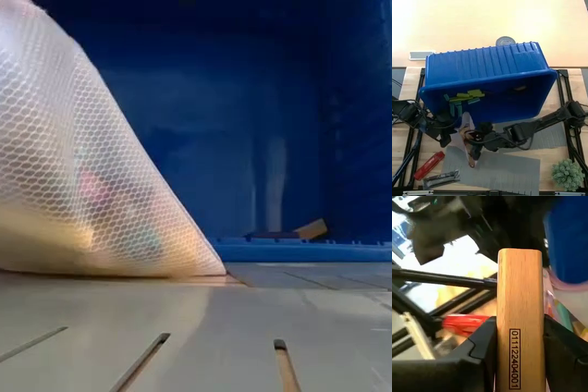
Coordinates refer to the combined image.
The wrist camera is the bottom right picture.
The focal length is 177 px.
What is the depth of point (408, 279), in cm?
37.4
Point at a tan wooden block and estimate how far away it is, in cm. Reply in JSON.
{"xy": [519, 315], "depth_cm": 8.7}
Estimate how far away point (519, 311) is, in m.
0.088
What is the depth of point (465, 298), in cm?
51.4
